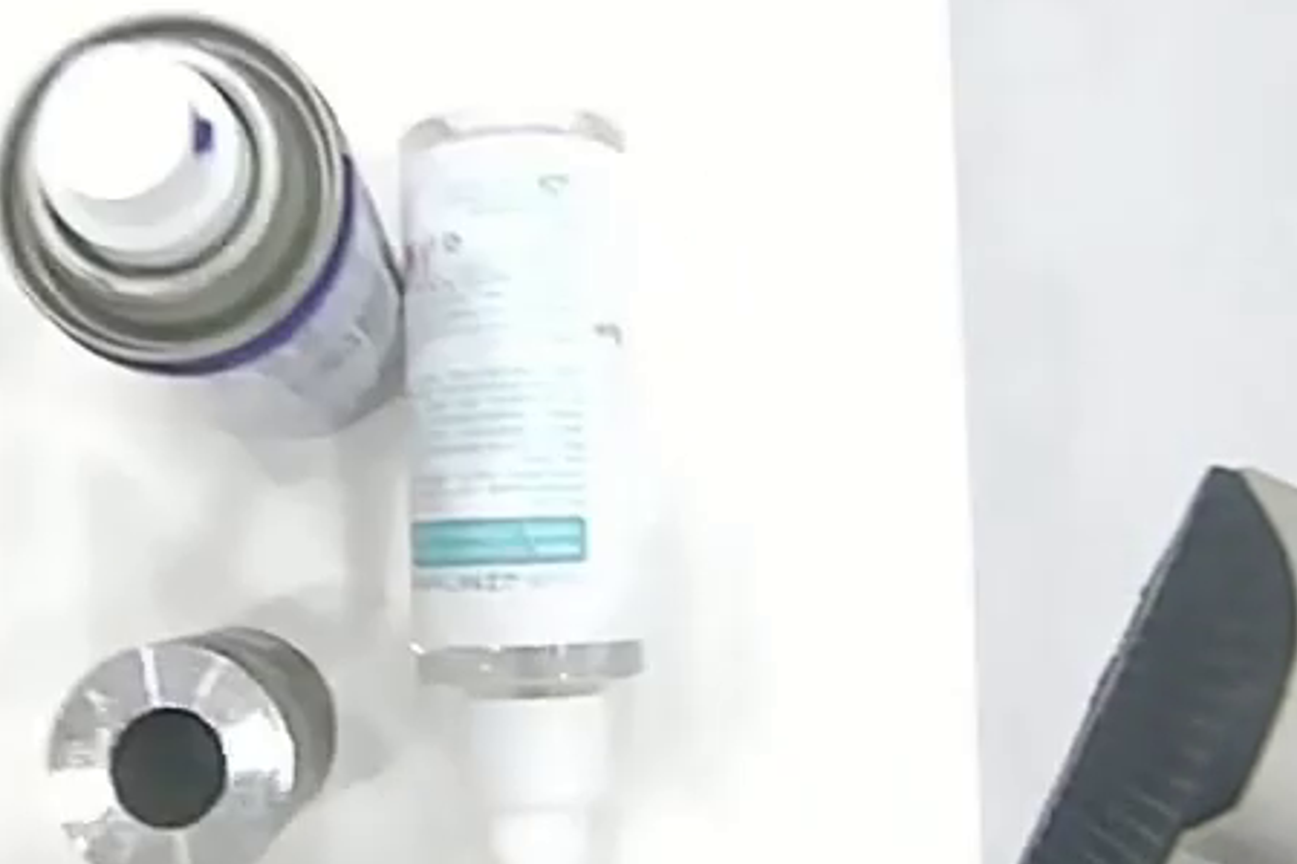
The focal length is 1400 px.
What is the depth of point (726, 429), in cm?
26.2
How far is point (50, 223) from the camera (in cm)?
16.6
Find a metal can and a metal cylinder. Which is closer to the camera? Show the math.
Metal can: pixel (177, 192), depth ≈ 15.8 cm
Metal cylinder: pixel (189, 752), depth ≈ 21.6 cm
Depths: 15.8 < 21.6
Closer: metal can
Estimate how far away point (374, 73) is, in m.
0.268
